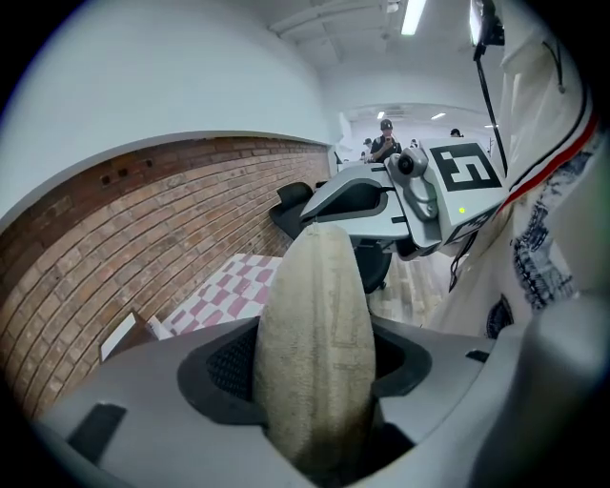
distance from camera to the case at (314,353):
69 mm
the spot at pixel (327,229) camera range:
114 mm
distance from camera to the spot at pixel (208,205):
667 mm
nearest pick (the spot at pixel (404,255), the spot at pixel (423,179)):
the spot at pixel (423,179)
